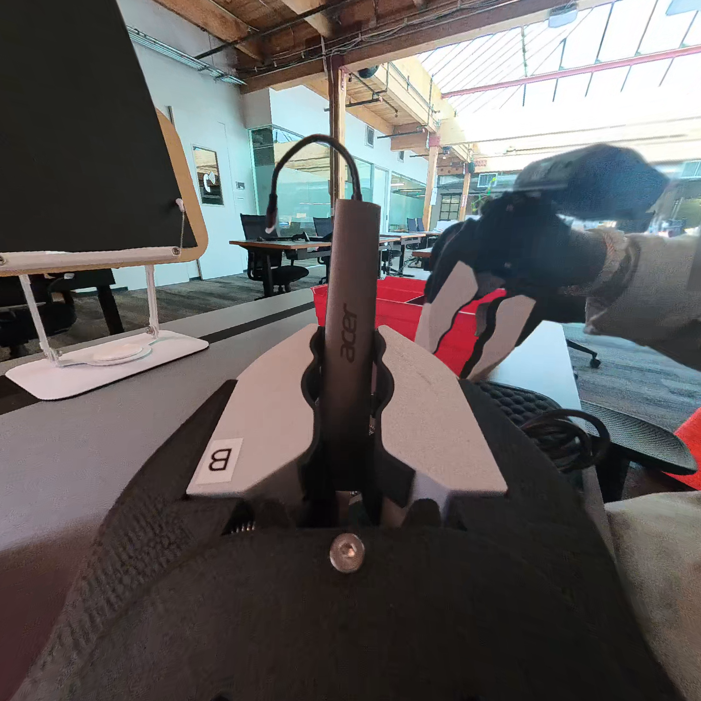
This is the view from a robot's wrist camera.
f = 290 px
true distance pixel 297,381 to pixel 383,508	10.0 centimetres
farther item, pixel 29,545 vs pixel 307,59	Pixel 307,59
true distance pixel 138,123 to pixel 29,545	53.6 centimetres
